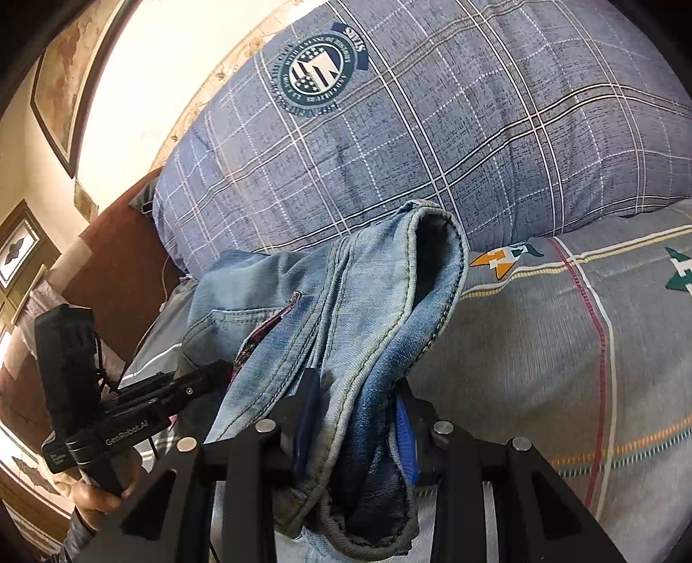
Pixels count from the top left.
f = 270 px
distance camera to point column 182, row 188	47 centimeters
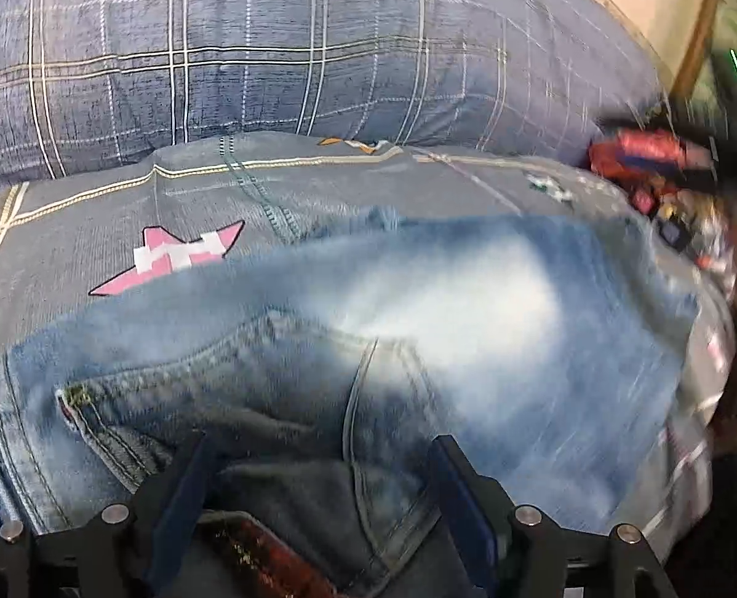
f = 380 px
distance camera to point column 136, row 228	22 centimeters
